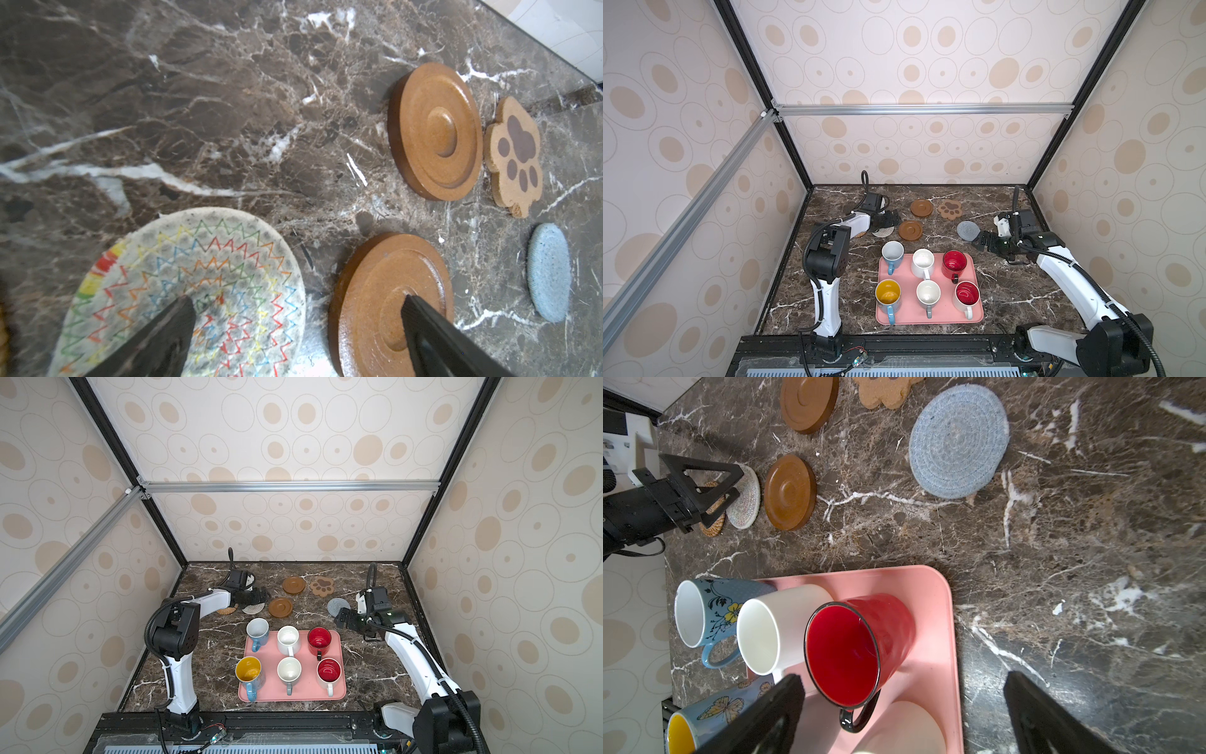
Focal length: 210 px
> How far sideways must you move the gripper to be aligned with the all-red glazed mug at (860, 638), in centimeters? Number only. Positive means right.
-5.1
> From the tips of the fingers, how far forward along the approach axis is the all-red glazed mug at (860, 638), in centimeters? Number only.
13.3
